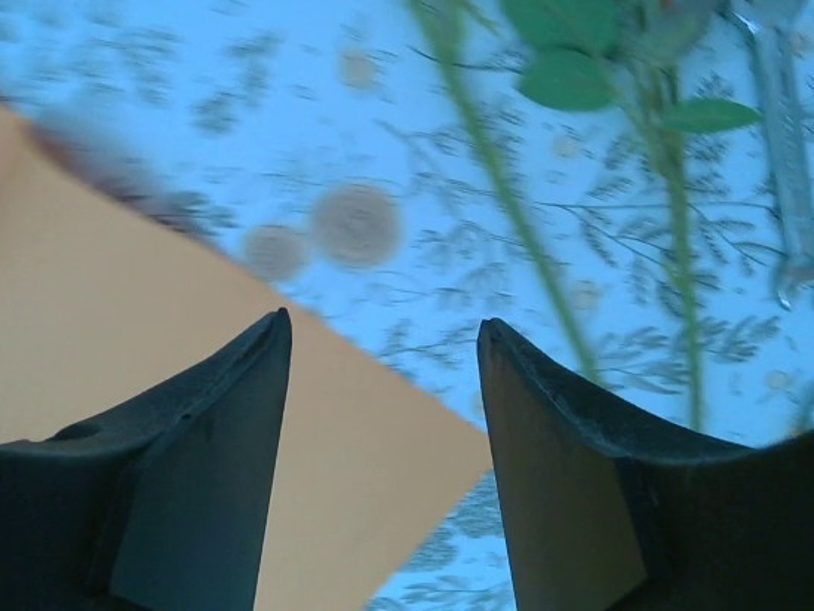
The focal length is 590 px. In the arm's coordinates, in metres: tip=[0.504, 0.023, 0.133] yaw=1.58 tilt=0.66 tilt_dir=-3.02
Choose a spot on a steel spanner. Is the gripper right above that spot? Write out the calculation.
Steel spanner: at (788, 152)
Spot straight below the gripper: (407, 241)
Gap right in the image ~ 0.158 m
Gap up in the image ~ 0.042 m
Image right, in the arm's axes = (cos(yaw), sin(yaw)) = (cos(1.58), sin(1.58)) = (-0.009, 1.000)
Image up, in the arm's axes = (-sin(yaw), cos(yaw)) = (-1.000, -0.009)
Move = gap right * image right + gap up * image up = 0.158 * (-0.009, 1.000) + 0.042 * (-1.000, -0.009) = (-0.043, 0.158) m
Goal = tip + move = (0.504, 0.023) + (-0.043, 0.158) = (0.461, 0.181) m
Distance to move = sqrt((-0.043)**2 + 0.158**2) = 0.164 m
Lined up (within 0.02 m)? 0.164 >= 0.02, so no
